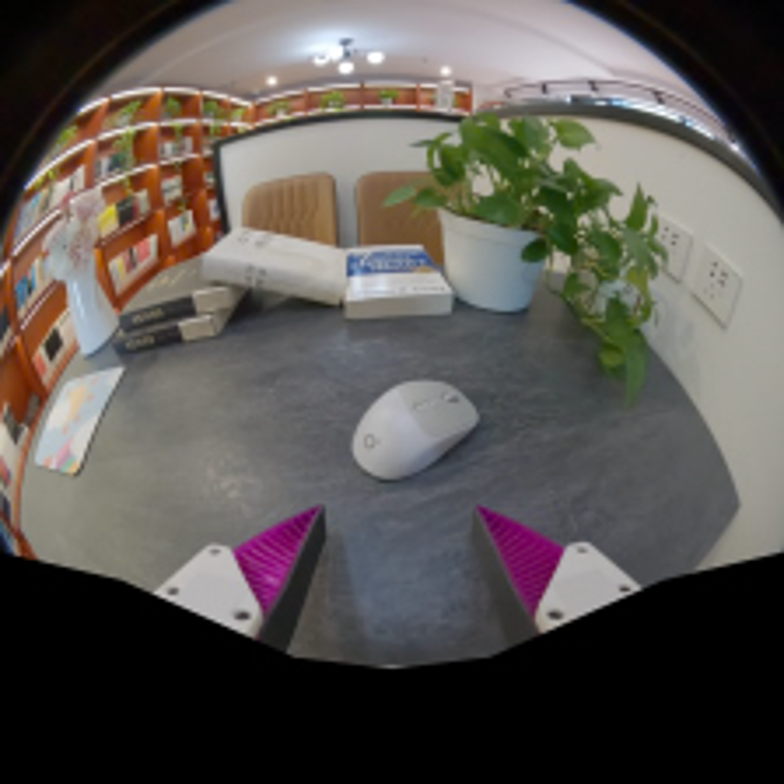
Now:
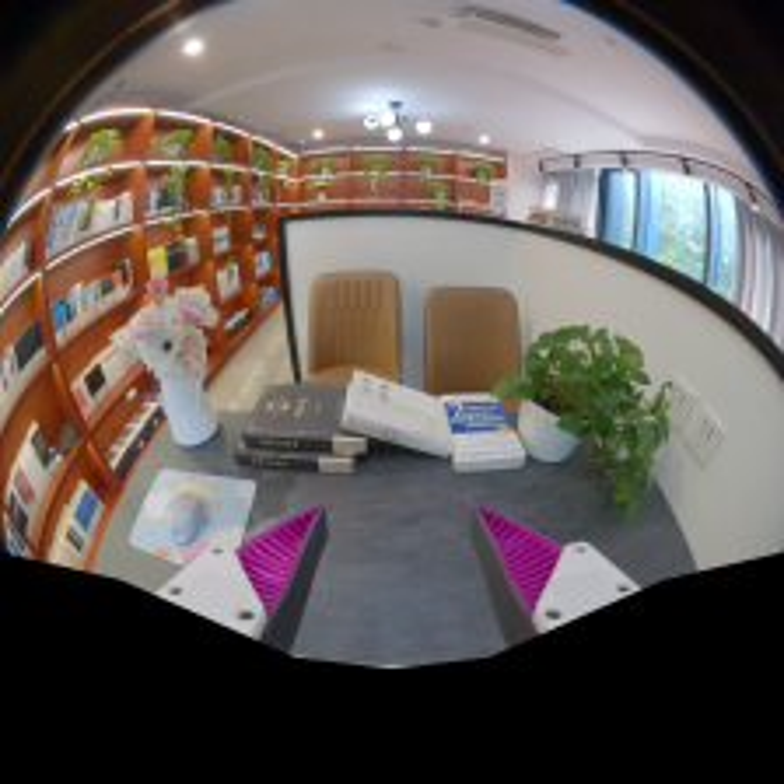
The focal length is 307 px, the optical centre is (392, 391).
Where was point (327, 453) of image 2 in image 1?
[190, 315]
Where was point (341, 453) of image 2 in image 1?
[203, 311]
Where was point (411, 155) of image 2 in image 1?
[370, 91]
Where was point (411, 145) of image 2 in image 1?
[368, 80]
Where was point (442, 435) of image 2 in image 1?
[331, 275]
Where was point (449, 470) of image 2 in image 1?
[340, 318]
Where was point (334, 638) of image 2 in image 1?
[137, 549]
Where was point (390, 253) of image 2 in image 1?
[326, 156]
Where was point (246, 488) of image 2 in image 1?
[115, 374]
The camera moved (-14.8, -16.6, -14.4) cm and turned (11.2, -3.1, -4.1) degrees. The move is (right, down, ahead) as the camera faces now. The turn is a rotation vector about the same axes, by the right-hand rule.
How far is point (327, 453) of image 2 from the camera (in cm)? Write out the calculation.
In image 1: (190, 315)
Lens distortion: too large to triangulate
Depth ≈ 53.4 cm
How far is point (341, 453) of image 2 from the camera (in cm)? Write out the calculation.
In image 1: (203, 311)
Lens distortion: too large to triangulate
Depth ≈ 53.6 cm
